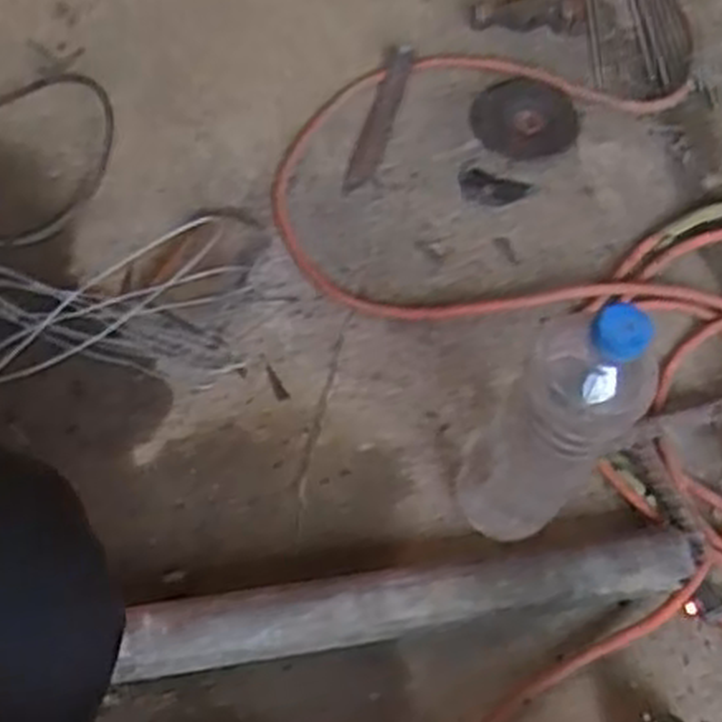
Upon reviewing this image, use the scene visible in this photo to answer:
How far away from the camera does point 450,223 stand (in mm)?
880

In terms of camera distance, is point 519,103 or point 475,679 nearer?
point 475,679

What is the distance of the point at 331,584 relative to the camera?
674mm

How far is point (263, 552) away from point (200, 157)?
0.356m

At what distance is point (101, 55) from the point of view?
2.927ft

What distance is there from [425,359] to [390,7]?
406 millimetres

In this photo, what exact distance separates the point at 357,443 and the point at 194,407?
0.435 feet

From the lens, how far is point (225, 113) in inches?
34.70

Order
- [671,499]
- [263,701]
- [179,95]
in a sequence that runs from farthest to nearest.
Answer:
[179,95] → [671,499] → [263,701]

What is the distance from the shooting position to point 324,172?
88.0cm

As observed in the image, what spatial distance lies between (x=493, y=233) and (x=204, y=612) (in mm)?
427

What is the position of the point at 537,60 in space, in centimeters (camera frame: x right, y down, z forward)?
(16.9, -28.9, 96.1)

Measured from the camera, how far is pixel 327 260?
2.759 ft

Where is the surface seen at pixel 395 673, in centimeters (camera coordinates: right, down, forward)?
(2.5, 22.5, 69.9)

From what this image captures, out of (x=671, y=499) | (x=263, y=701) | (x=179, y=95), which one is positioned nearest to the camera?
(x=263, y=701)

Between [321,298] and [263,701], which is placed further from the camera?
[321,298]

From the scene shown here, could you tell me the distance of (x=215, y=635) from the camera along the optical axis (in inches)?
25.28

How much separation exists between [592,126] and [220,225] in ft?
1.216

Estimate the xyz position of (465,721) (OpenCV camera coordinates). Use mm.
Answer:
(73, 255, 689)

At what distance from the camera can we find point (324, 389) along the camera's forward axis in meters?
0.786

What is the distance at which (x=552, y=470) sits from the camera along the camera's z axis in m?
0.624

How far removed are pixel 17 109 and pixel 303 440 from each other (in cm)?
38.7

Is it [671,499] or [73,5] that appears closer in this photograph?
[671,499]
